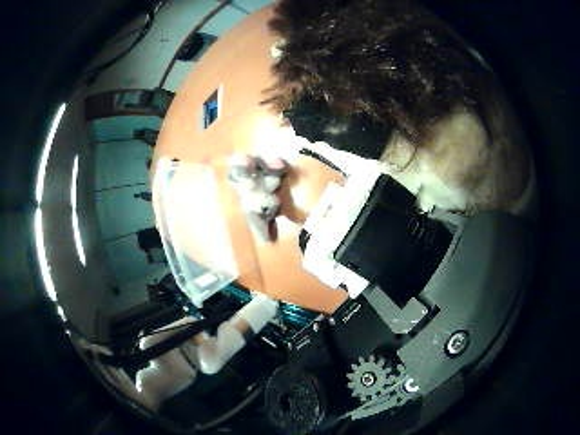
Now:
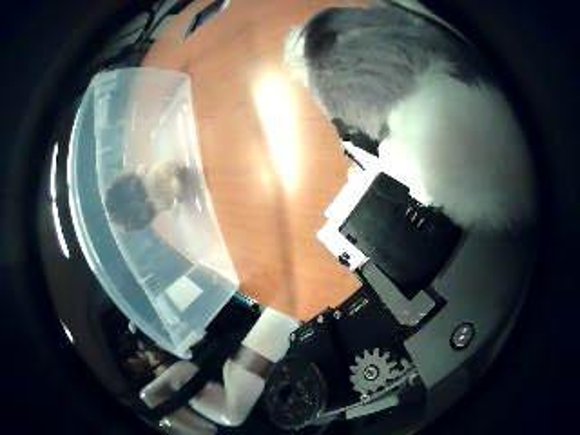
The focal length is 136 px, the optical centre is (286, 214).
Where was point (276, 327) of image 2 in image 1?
[262, 302]
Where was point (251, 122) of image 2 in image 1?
[238, 196]
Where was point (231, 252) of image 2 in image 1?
[234, 252]
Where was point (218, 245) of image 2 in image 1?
[228, 248]
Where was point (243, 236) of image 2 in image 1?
[239, 242]
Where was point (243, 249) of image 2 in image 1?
[239, 248]
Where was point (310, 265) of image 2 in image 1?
[262, 251]
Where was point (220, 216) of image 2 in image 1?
[230, 233]
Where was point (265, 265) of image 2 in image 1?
[248, 255]
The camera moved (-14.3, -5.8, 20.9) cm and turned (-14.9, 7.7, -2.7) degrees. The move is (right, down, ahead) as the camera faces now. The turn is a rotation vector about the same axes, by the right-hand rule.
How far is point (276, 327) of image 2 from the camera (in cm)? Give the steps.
Same point in image 1: (262, 302)
Lens distortion: too large to triangulate
Depth ≈ 24.9 cm
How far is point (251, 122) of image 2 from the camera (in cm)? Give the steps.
Same point in image 1: (238, 196)
Lens distortion: too large to triangulate
Depth ≈ 11.6 cm
